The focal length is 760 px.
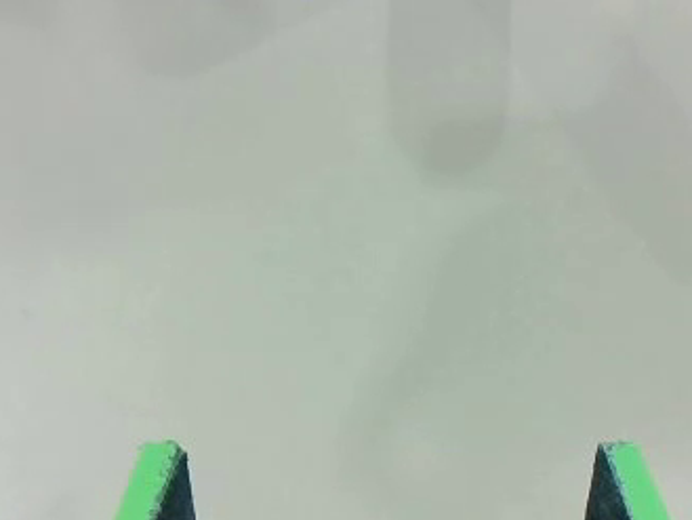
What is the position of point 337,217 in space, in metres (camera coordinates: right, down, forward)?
(-0.004, -0.019, 0.337)

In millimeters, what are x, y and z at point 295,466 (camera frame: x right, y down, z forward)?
(-25, 98, 356)

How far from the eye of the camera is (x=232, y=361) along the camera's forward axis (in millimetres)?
347

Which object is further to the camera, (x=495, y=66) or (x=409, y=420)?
(x=409, y=420)

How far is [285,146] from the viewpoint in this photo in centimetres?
33.2

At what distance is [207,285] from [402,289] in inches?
3.48

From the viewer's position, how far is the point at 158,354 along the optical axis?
347 millimetres

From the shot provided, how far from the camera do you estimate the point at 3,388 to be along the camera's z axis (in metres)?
0.35

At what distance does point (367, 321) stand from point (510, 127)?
0.11m

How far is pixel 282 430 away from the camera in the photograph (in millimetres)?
352

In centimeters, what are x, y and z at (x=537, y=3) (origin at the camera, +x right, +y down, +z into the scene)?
(8.4, -11.6, 32.1)

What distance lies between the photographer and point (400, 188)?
33.4 cm

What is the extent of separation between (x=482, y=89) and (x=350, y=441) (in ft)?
0.57

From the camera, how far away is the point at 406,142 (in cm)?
33.1

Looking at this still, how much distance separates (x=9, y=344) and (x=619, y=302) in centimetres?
29.4

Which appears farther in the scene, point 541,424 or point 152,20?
point 541,424

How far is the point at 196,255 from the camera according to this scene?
34.0 cm

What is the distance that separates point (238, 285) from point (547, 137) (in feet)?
0.51

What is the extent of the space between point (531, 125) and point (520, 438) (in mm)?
148

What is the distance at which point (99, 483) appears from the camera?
0.36m
